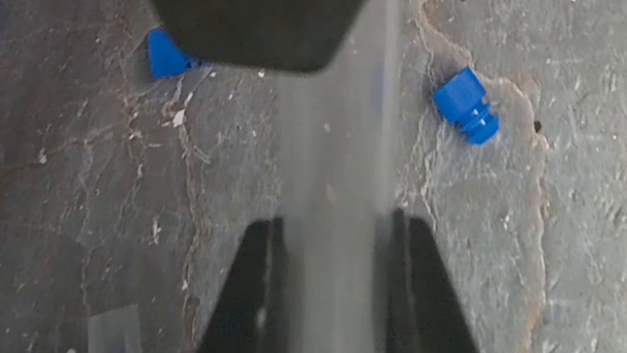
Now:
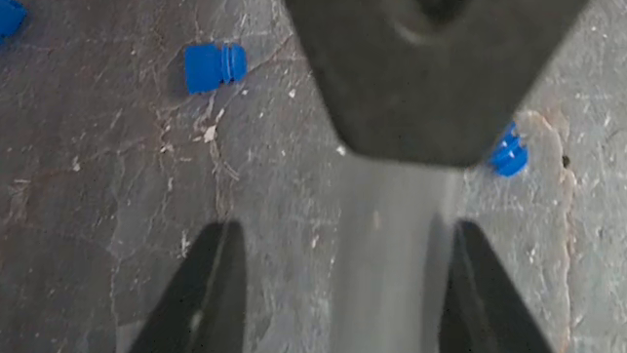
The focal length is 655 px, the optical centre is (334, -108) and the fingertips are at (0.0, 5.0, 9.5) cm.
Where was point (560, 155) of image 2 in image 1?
[531, 121]
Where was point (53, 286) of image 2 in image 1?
[22, 280]
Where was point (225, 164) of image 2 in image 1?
[195, 148]
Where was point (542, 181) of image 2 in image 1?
[515, 148]
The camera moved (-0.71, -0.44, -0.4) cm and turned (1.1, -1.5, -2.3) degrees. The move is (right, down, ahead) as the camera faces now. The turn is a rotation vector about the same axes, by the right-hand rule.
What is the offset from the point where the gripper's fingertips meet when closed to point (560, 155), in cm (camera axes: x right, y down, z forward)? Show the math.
Match in image 1: (531, 121)
Lens distortion: small
Without the rotation = (531, 121) rotated by (-1.1, 1.5, 2.3) degrees = (542, 145)
Parallax in x = 542 − 560 = -18 px
Pixels from centre = 542 − 334 = 208 px
Depth = (focal length × move right − pixels from centre × move ahead) ÷ parallax = (655 × (-0.71) − 208 × (-0.4)) ÷ (-18) = (-465.05 − (-83.2)) ÷ (-18) = -381.85 ÷ (-18) = 21.2 cm
Right of the camera ≈ 7.3 cm
Down from the camera ≈ 8.0 cm
From the fingertips = (right, down, depth) − fingertips = (7.3, 8.0, 21.2) − (0.0, 5.0, 9.5) = (7.3, 3.0, 11.7) cm
Between the fingers? no
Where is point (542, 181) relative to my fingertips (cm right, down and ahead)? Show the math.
Match in image 1: (515, 148)
Lens distortion: small
Without the rotation = (515, 148) rotated by (-1.1, 1.5, 2.3) degrees = (524, 172)
Parallax in x = 524 − 542 = -18 px
Pixels from centre = 524 − 334 = 190 px
Depth = (focal length × move right − pixels from centre × move ahead) ÷ parallax = (655 × (-0.71) − 190 × (-0.4)) ÷ (-18) = (-465.05 − (-76)) ÷ (-18) = -389.05 ÷ (-18) = 21.6 cm
Right of the camera ≈ 6.9 cm
Down from the camera ≈ 9.0 cm
From the fingertips = (right, down, depth) − fingertips = (6.9, 9.0, 21.6) − (0.0, 5.0, 9.5) = (6.9, 4.0, 12.1) cm
Between the fingers? no
